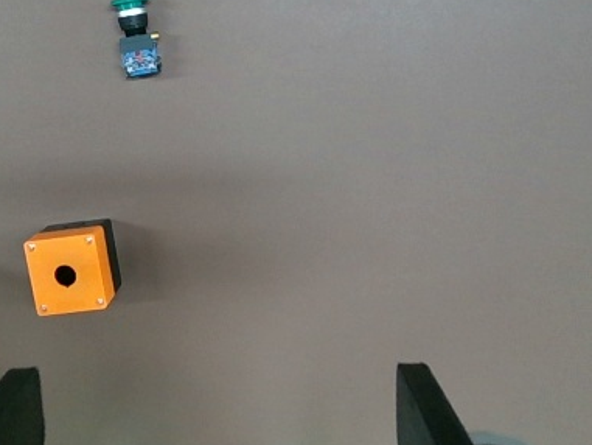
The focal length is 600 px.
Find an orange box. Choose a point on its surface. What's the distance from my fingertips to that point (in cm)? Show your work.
Where the fingertips would meet: pixel (220, 375), depth ≈ 16.4 cm
Orange box: pixel (72, 259), depth ≈ 58.7 cm
Ahead = object depth - fingertip depth = 58.7 - 16.4 = 42.3 cm
Right of the fingertips ≈ -17.3 cm
Down from the fingertips ≈ 4.1 cm
Distance = √(ahead² + right² + down²) = √(42.3² + (-17.3)² + 4.1²) = 45.9 cm
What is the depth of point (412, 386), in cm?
13.7
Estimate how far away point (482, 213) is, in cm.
63.4
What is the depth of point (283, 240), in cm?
64.5
